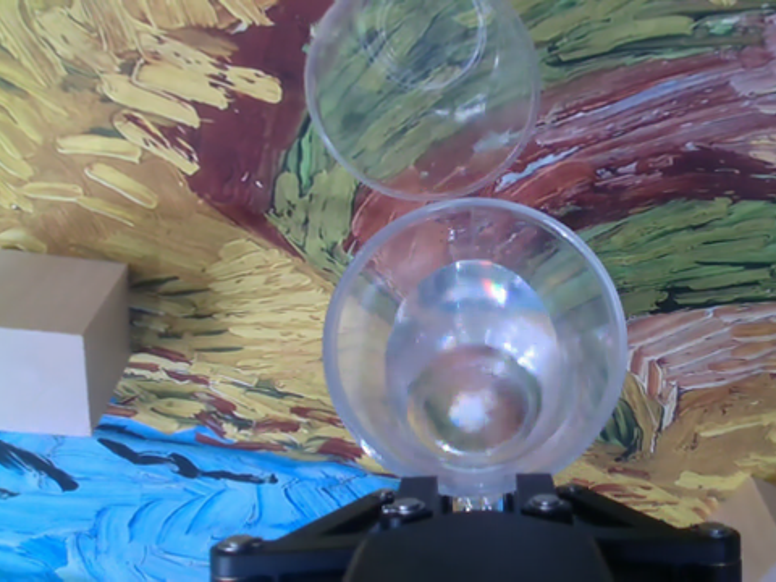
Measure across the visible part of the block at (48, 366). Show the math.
Physical span ≈ 8.2 cm
Edges: (48, 256), (48, 434)
Apparent span = 434 − 256 = 178 px
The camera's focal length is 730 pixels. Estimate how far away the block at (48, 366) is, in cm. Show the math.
Depth = focal length × physical span ÷ apparent span = 730 × 8.2 ÷ 178 = 33.6 cm
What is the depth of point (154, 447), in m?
0.42
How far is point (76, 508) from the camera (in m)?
0.44
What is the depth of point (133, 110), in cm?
31.9
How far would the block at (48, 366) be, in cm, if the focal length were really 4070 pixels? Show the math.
Depth = focal length × physical span ÷ apparent span = 4070 × 8.2 ÷ 178 = 187.5 cm
